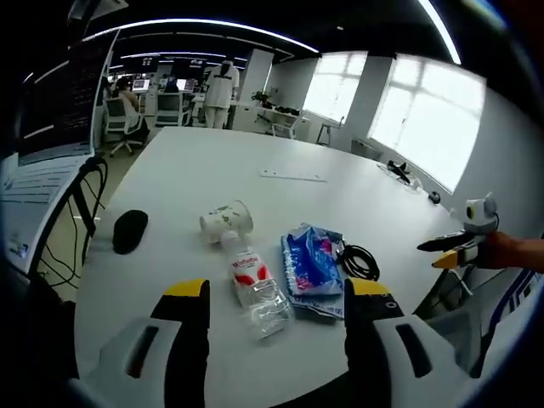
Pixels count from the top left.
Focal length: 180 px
Q1. Tell me how far into the scene the spot at pixel column 310, row 206 sits, measured from the camera. No need to be exact.
A1. 0.5 m

Q2. Which object, the spot at pixel column 310, row 78 or the spot at pixel column 193, row 287, has more distance to the camera?
A2. the spot at pixel column 310, row 78

Q3. In three-dimensional space, how far apart are the spot at pixel column 304, row 230 and the spot at pixel column 310, row 206? No need to be exact.
A3. 0.2 m

Q4. Estimate how far from the lens the spot at pixel column 280, row 116 is. No need to be exact.
A4. 3.4 m

Q5. Which of these is closer to the viewer: the spot at pixel column 362, row 97 or the spot at pixel column 303, row 102?
A5. the spot at pixel column 362, row 97

Q6. Is the spot at pixel column 304, row 230 at less than 0.7 m from the camera? (yes/no)
A6. yes

Q7. what's the real distance the spot at pixel column 303, row 102 to the spot at pixel column 310, row 78
No need to be exact.
A7. 0.8 m

Q8. I need the actual distance from the spot at pixel column 193, row 287 to the spot at pixel column 362, row 97, not the on-screen one. No need to be exact.
A8. 3.7 m

